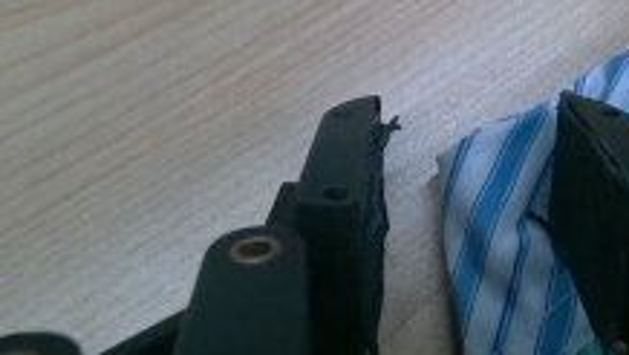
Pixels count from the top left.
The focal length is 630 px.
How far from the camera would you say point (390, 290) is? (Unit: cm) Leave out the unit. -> 11.1
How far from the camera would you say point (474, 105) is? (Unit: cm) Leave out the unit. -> 11.8
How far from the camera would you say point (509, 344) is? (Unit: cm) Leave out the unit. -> 9.6
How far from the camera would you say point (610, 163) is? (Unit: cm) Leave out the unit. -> 7.2
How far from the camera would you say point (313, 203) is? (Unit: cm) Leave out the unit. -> 7.3
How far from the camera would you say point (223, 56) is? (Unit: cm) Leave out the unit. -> 12.4
